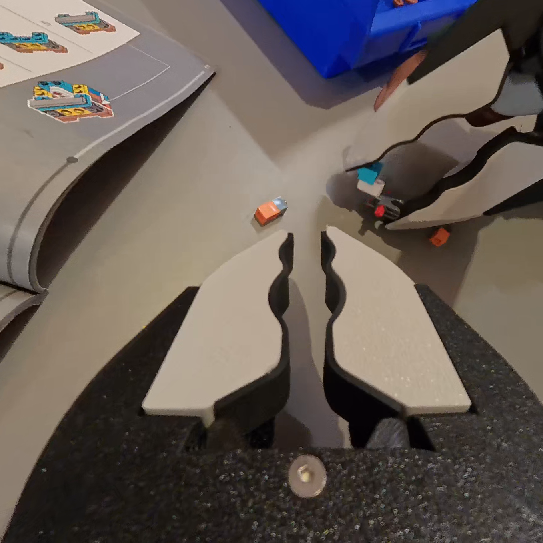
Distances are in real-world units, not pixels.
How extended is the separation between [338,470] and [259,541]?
1.4cm

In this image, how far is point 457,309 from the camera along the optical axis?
19.8 centimetres

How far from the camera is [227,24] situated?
8.86 inches

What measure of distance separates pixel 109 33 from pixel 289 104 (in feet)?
0.360

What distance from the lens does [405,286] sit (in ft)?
0.297

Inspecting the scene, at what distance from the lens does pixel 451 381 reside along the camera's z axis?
0.065 metres

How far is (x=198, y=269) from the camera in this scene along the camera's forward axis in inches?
6.53

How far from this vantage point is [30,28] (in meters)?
0.171

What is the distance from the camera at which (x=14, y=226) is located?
0.119 metres

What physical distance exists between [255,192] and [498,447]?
0.532ft

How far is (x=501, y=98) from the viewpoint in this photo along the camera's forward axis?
152 millimetres

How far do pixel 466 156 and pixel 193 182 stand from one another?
0.226 meters

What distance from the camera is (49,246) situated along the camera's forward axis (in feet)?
0.502

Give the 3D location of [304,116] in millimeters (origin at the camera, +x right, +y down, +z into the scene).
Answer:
(24, -108, 217)

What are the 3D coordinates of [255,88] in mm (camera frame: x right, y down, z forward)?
(-9, -124, 213)

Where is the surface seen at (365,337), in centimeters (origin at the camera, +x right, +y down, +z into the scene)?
(2.4, 1.6, 7.7)

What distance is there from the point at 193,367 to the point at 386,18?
0.238 metres

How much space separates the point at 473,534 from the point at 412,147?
0.251 m
